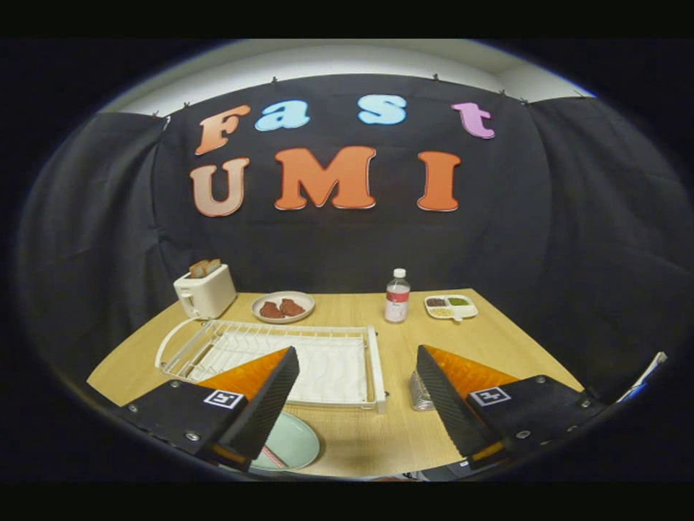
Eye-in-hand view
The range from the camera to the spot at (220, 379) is 0.092 m.
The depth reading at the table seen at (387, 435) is 0.265 m.
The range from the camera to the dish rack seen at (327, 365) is 0.445 m.
